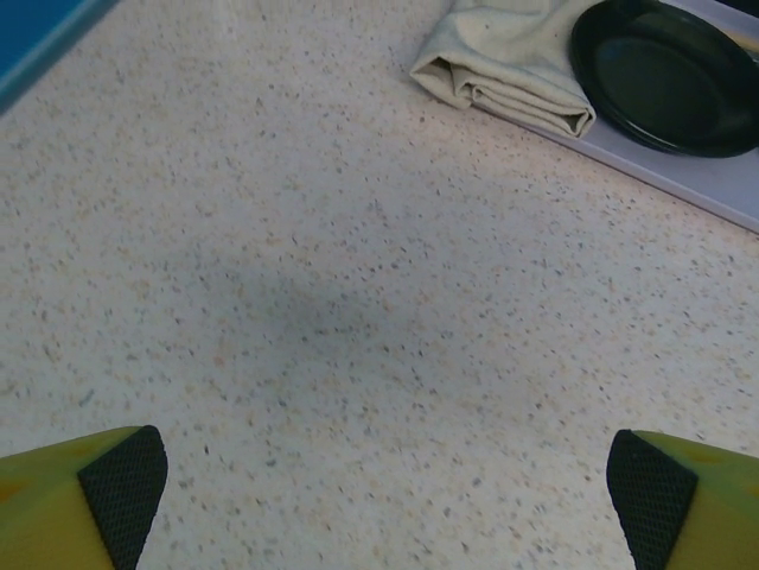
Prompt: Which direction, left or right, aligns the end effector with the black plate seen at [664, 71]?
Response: right

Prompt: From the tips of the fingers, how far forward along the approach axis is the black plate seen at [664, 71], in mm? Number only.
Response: 306

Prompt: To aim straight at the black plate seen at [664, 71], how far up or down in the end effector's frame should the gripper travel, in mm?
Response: up 59

